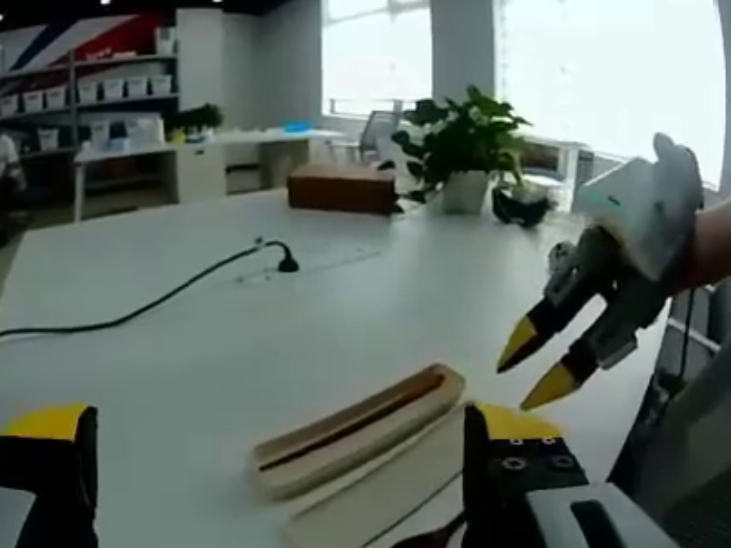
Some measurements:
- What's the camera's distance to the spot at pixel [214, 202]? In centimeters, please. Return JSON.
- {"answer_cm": 111.1}
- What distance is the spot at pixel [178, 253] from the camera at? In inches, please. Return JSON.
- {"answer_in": 28.7}
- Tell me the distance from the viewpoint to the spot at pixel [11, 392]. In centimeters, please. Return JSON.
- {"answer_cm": 29.5}
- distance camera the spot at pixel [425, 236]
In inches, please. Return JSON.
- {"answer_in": 35.5}
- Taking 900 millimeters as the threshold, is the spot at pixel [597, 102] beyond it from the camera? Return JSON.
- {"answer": true}
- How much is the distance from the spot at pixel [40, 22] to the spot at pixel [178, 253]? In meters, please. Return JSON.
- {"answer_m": 6.028}
